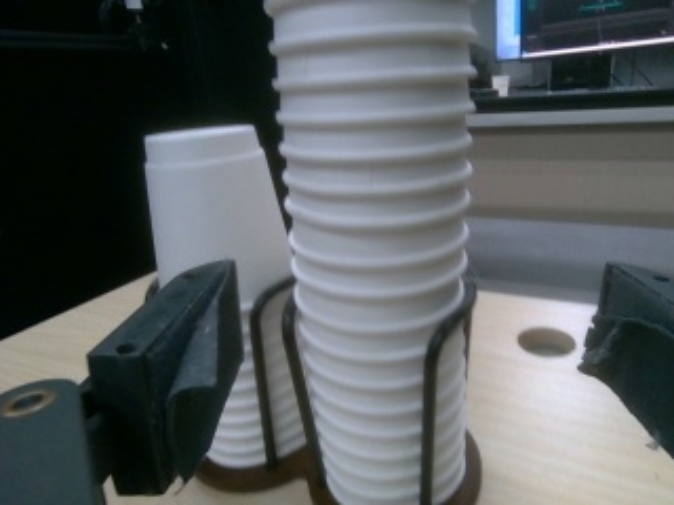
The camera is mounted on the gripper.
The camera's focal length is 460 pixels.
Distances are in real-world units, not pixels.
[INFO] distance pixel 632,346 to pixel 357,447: 173 mm
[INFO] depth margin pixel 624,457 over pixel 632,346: 185 mm
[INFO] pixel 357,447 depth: 227 mm
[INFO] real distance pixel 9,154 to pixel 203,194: 1204 mm
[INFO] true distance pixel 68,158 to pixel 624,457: 1408 mm
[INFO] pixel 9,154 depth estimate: 1175 mm
